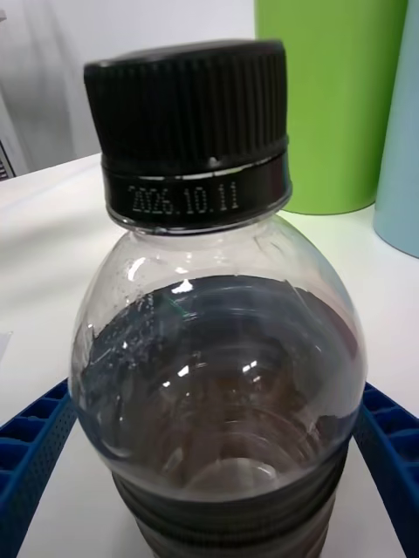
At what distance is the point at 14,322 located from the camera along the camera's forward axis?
30.0 cm

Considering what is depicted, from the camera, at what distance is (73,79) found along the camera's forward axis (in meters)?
1.063

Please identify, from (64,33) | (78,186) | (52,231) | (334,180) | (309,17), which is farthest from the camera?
(64,33)

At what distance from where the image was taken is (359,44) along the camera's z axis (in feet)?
0.976

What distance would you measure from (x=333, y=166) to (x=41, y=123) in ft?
4.646

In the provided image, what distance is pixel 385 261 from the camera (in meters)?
0.312

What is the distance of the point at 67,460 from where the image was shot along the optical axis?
0.191 meters

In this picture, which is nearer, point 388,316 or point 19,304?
point 388,316

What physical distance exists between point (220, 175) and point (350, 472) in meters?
0.167

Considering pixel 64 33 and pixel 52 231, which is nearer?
pixel 52 231

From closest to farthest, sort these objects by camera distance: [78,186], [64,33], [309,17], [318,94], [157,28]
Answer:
[309,17]
[318,94]
[78,186]
[157,28]
[64,33]

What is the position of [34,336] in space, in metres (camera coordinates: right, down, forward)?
(-0.142, 0.045, 0.283)

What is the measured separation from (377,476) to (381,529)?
0.071 metres

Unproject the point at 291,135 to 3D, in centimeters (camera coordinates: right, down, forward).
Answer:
(9.0, -15.5, 36.2)

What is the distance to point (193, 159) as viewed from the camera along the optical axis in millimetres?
72

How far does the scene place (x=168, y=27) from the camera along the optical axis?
25.59 inches

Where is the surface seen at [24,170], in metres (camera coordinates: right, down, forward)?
(-0.961, -0.592, 1.805)

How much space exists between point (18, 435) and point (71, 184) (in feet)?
1.892

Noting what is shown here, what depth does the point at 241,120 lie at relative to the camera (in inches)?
2.80

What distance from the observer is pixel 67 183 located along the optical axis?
0.615 m

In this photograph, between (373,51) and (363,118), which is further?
(363,118)

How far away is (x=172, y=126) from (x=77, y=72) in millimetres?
1189

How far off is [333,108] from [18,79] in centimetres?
149.1
